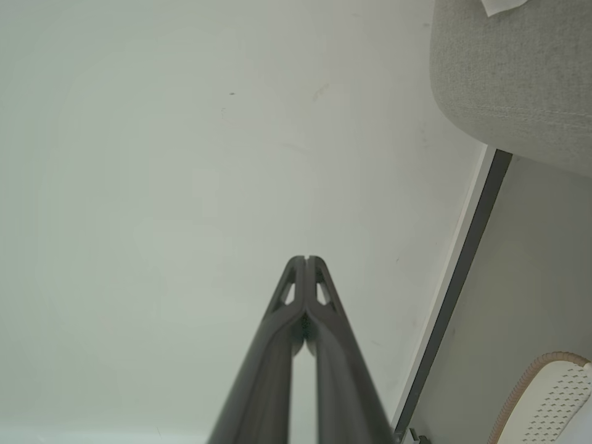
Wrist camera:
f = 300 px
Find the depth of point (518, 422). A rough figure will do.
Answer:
38 cm.
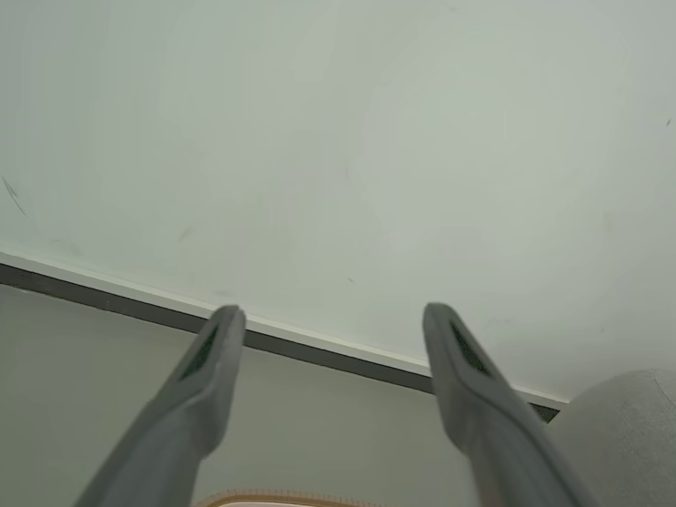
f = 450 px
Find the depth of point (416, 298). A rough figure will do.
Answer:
79 cm.
